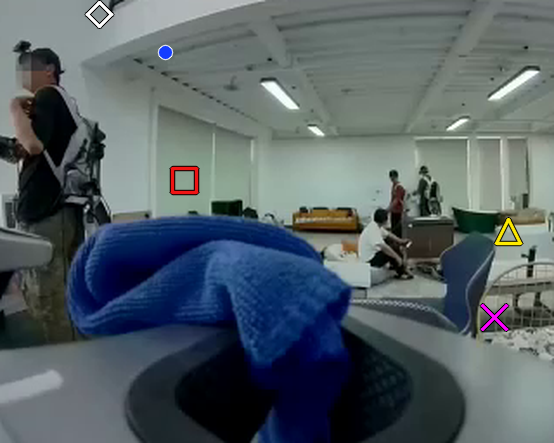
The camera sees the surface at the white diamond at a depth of 212 cm.
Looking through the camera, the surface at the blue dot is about 260 cm away.
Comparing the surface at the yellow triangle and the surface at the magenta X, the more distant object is the surface at the yellow triangle.
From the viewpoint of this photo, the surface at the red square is 427 cm away.
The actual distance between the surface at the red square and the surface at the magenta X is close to 436 cm.
